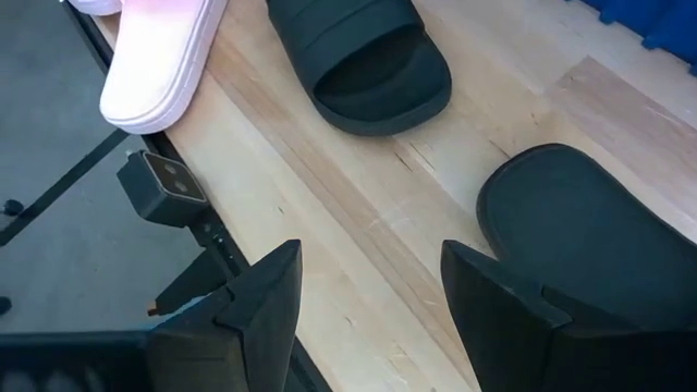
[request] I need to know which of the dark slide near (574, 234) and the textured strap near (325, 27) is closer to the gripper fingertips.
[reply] dark slide
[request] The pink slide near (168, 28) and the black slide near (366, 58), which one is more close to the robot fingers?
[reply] black slide
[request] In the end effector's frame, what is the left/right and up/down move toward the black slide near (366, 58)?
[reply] right by 1 mm, up by 58 mm
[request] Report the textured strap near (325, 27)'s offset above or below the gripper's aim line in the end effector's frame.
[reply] up by 77 mm
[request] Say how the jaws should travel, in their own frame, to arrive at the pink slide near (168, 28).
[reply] left by 165 mm, up by 83 mm, forward by 236 mm
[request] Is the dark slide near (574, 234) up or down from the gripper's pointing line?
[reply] down
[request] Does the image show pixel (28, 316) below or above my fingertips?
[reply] below
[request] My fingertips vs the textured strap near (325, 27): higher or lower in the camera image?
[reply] lower
